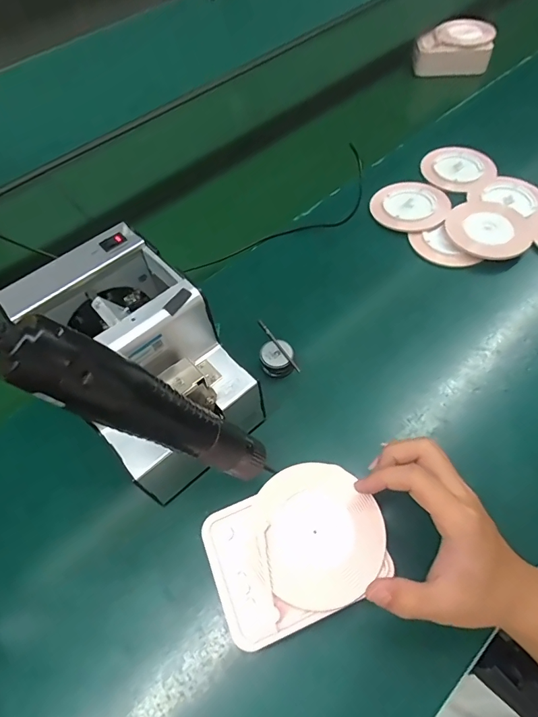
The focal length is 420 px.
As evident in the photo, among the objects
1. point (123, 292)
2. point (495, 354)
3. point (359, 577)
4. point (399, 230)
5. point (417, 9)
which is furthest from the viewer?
point (417, 9)

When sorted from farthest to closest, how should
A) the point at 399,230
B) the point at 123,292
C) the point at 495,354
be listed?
the point at 399,230 > the point at 495,354 > the point at 123,292

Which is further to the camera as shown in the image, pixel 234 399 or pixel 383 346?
pixel 383 346

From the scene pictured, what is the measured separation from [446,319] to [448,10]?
1.002 meters

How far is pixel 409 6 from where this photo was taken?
0.986 m

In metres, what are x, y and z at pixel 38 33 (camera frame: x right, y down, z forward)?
(-1.049, -1.482, 1.894)

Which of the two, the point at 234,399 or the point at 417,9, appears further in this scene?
the point at 417,9

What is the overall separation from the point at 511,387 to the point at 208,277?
1.159ft

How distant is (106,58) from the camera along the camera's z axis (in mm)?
967

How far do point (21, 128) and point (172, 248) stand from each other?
77.4 centimetres

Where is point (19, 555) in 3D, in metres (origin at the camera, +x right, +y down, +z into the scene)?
(-0.217, 0.172, 0.362)

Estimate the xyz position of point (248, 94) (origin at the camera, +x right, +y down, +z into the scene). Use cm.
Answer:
(-5.8, -74.1, 116.7)

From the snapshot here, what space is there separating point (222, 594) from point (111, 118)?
1.132 meters

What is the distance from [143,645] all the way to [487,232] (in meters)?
0.558

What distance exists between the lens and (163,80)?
3.225 ft

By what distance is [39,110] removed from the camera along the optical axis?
1012 mm

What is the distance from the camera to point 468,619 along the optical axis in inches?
11.00

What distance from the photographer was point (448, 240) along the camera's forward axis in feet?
1.666

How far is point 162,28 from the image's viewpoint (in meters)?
0.935

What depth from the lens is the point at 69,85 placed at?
999mm

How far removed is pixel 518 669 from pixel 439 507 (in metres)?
0.142

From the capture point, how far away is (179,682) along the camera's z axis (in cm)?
31.0

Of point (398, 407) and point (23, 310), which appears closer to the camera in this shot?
point (23, 310)
